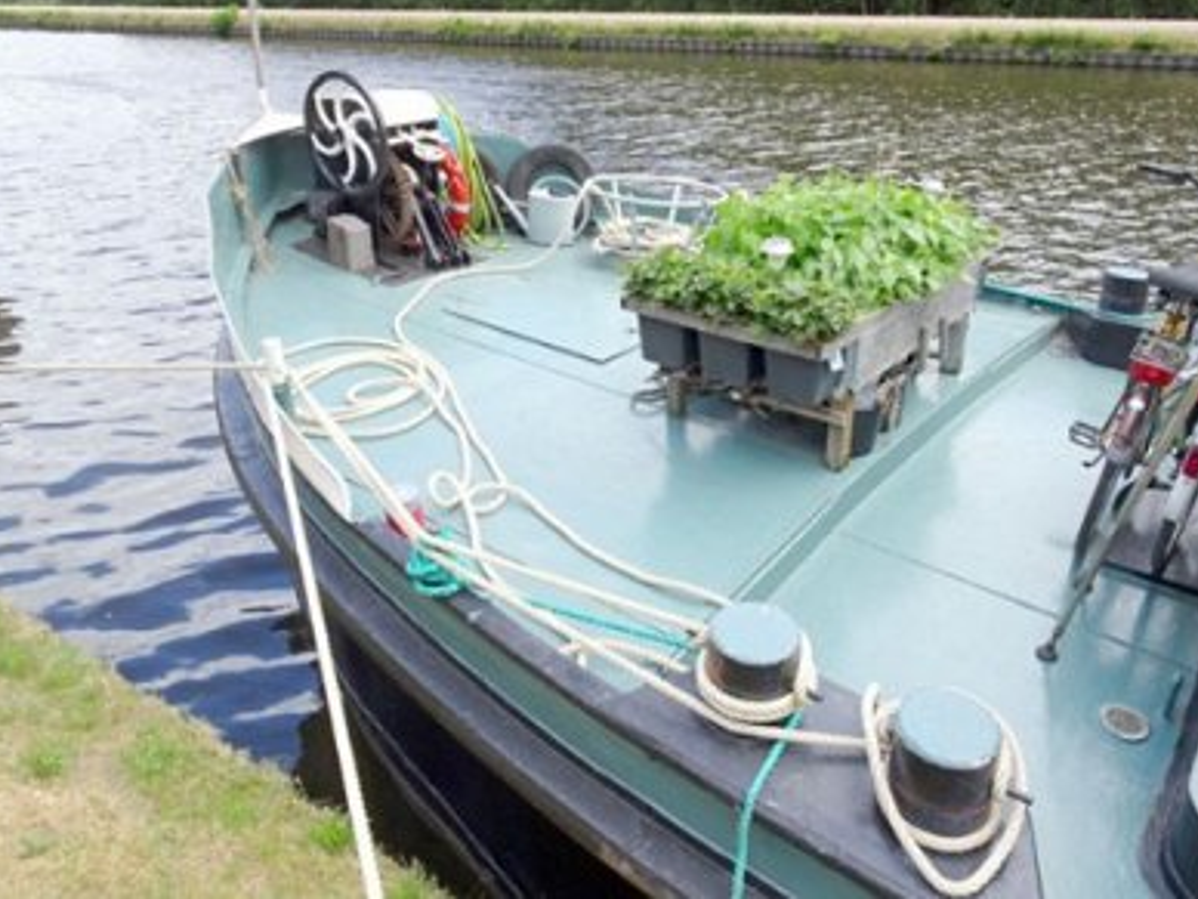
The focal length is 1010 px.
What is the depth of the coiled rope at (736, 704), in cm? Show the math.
Edge pixels: (694, 680), (816, 680)
Actual size ≈ 28.6 cm
Size in pixels = 816 − 694 = 122 px
Distance = focal length × actual size / size in pixels = 1010 × 28.6 / 122 = 236.8 cm
